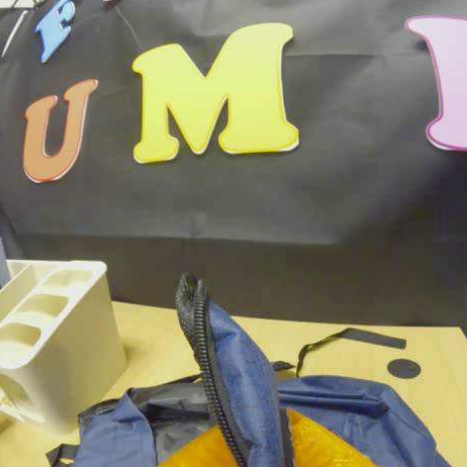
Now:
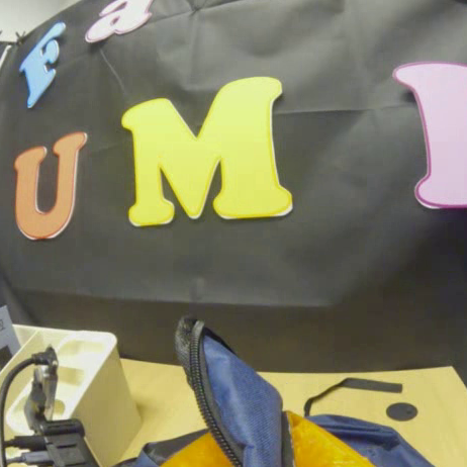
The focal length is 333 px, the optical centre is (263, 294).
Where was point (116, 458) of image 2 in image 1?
[97, 398]
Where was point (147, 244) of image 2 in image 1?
[149, 181]
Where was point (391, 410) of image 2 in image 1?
[392, 366]
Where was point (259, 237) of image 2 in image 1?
[263, 172]
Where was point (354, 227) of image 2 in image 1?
[362, 165]
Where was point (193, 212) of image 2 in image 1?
[198, 147]
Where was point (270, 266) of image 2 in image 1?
[273, 202]
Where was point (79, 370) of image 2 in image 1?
[63, 298]
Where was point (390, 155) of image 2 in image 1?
[401, 97]
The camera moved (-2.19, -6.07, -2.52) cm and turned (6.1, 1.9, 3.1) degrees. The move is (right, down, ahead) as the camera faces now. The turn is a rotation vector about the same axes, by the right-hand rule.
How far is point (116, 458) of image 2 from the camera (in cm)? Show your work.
In image 1: (97, 398)
Lens distortion: too large to triangulate
Depth by eye: about 39.3 cm
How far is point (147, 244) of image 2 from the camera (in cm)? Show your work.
In image 1: (149, 181)
Lens distortion: too large to triangulate
Depth by eye: about 64.8 cm
